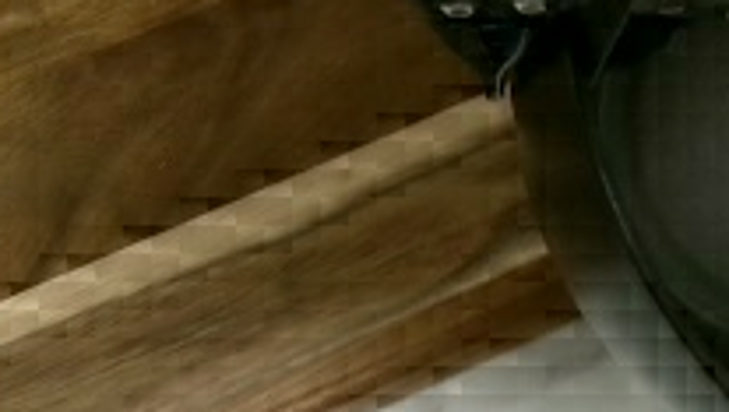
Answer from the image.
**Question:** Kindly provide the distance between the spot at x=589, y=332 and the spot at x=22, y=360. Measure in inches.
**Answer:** About 8.2 in apart.

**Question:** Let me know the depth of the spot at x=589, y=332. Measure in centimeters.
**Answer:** Close to 40.7 cm.

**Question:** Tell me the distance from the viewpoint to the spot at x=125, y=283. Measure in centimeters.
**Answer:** 38.7 cm or so.

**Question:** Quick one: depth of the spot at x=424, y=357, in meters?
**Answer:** Estimated at 0.391 m.

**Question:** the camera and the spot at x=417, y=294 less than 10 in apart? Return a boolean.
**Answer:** false

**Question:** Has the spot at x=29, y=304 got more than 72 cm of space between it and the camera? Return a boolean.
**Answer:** false

